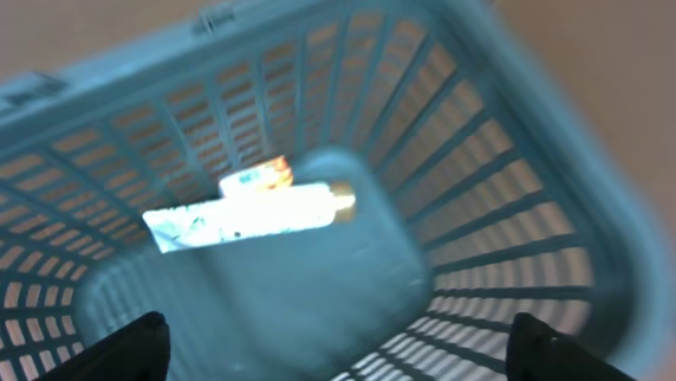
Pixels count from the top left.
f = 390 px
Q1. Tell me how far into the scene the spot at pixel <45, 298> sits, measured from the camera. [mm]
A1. 348

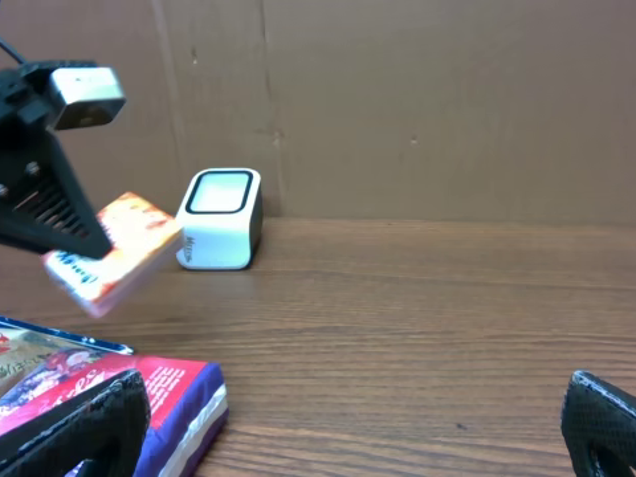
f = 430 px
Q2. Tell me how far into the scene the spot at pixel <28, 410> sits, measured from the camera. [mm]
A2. 270

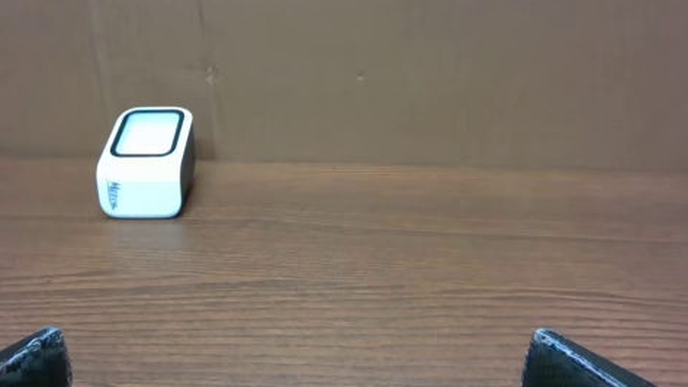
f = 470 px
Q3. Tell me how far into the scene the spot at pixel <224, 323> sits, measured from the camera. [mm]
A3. 356

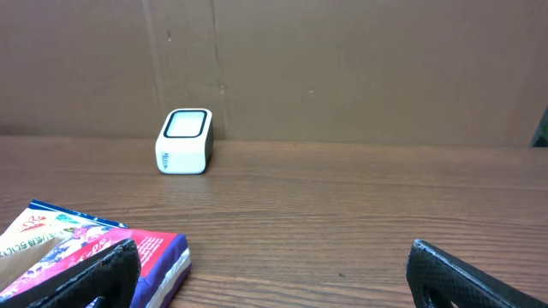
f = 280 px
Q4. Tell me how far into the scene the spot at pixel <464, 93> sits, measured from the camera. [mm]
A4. 557

